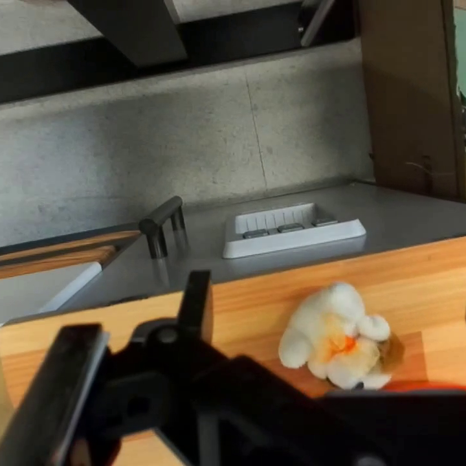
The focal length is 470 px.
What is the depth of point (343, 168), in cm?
80.2
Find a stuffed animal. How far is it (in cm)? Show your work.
Position in the image: (324, 327)
Edge pixels: (292, 315), (382, 351)
Apparent size = √((382 - 292)² + (351 - 315)²) = 97 px
Physical size ≈ 4.4 cm
Distance = focal length × physical size / apparent size = 470 × 4.4 / 97 = 21.3 cm
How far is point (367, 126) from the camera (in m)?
0.791
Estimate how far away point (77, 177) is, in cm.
79.7
